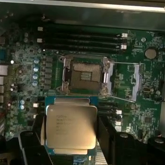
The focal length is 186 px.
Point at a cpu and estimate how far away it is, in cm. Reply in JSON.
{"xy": [71, 127], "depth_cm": 13.8}
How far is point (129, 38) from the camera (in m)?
0.34
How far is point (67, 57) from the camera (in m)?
0.34
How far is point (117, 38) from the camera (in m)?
0.34
